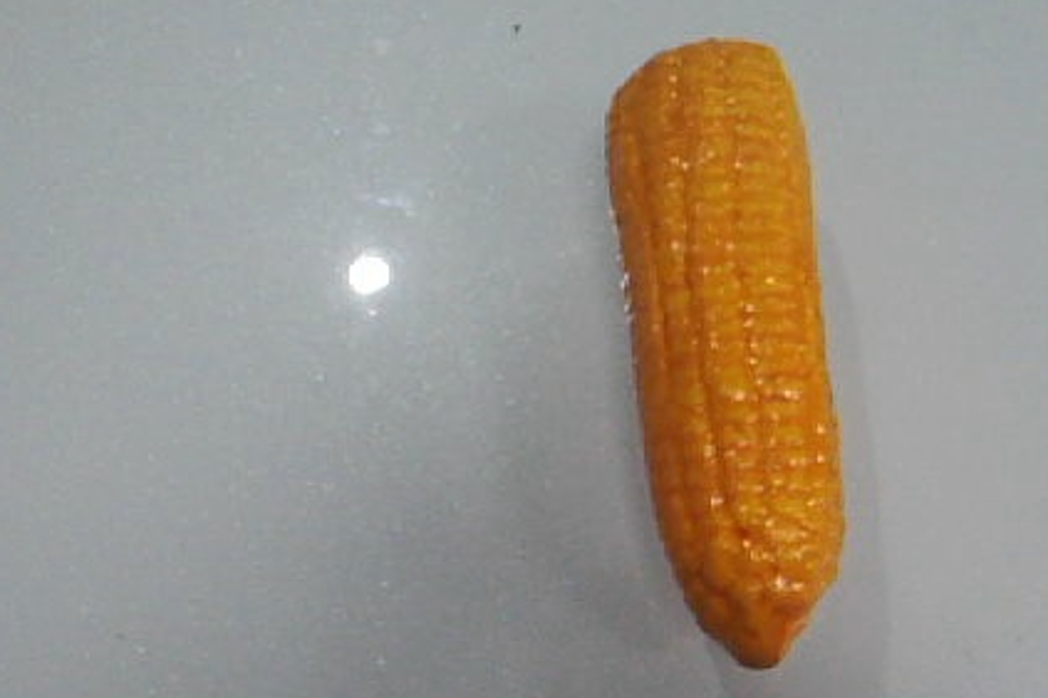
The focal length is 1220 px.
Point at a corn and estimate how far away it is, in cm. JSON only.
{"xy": [712, 194], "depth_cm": 24.8}
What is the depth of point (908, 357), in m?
0.281
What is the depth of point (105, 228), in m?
0.308
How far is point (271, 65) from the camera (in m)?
0.323
